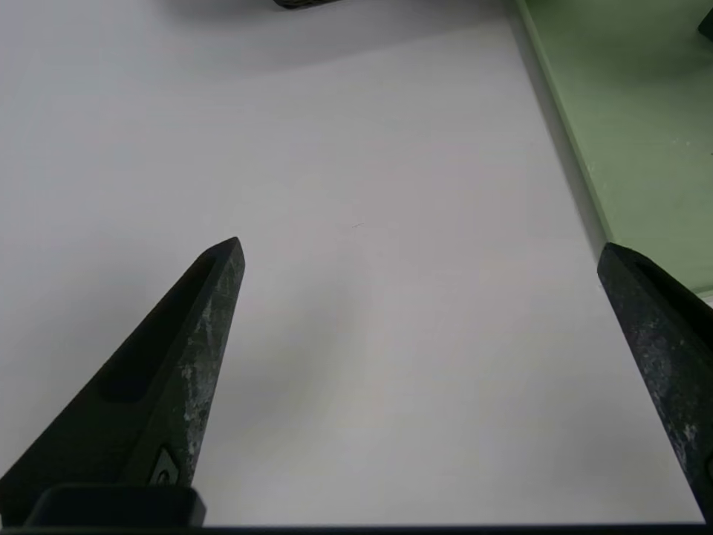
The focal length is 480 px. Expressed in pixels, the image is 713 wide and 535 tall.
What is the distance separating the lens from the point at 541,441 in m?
0.258

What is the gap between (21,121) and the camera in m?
0.355

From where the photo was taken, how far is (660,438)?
25.2cm

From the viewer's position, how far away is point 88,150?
1.123 ft

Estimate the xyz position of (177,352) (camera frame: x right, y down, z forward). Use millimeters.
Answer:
(-31, 15, 86)

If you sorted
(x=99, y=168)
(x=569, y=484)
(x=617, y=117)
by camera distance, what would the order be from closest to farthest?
(x=569, y=484)
(x=617, y=117)
(x=99, y=168)

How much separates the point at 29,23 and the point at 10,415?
293 millimetres

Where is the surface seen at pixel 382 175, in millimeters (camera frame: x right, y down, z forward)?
(18, -60, 314)

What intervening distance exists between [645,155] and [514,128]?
85mm

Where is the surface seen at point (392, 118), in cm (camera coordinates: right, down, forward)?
(2.5, -10.1, 32.5)

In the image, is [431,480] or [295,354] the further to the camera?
[295,354]

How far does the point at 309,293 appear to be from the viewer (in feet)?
0.972

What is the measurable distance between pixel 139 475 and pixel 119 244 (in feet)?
0.925

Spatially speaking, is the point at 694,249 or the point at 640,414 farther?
the point at 694,249

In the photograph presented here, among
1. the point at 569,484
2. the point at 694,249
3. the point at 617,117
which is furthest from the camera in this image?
the point at 617,117

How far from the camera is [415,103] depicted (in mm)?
327

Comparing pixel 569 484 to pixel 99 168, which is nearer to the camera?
pixel 569 484

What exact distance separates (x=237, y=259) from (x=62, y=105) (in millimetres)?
320

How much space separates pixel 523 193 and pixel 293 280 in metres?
0.156

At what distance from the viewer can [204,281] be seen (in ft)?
0.345

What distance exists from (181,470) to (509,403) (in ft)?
0.722

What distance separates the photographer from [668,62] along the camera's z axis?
0.315m

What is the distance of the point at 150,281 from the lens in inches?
12.19
